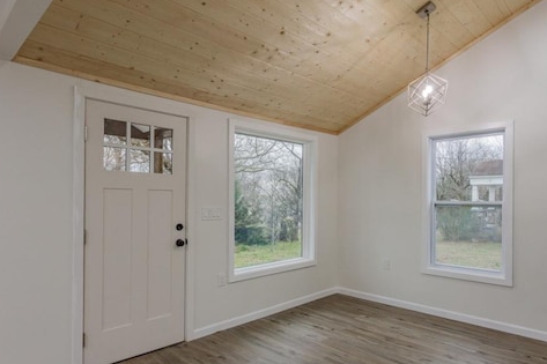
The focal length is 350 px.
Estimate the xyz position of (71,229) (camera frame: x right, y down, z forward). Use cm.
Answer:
(-146, 35, 264)

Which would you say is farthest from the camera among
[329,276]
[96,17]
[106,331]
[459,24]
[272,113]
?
[329,276]

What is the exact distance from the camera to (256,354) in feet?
9.43

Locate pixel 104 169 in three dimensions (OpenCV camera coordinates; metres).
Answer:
(-1.30, -0.09, 2.83)

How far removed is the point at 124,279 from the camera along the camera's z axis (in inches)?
113

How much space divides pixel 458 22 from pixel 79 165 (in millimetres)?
3499

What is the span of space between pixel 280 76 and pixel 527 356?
3280mm

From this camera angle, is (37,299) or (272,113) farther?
(272,113)

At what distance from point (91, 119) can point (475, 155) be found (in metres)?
3.64

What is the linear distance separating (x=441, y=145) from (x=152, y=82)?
306cm

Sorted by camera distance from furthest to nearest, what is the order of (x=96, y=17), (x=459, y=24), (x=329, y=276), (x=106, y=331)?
(x=329, y=276), (x=459, y=24), (x=106, y=331), (x=96, y=17)

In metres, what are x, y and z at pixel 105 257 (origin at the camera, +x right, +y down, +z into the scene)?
(-1.30, 0.60, 2.80)

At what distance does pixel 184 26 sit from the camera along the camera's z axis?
8.28 feet

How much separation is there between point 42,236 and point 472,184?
391 cm

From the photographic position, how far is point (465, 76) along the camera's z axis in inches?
142

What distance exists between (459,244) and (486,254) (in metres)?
0.28

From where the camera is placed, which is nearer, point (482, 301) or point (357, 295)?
point (482, 301)

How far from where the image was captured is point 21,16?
6.59 feet

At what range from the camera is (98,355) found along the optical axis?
8.89 ft

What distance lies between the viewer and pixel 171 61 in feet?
9.29

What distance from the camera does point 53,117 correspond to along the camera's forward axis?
2.62 metres

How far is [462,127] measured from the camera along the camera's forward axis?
3.59 meters

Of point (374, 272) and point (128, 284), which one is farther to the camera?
point (374, 272)
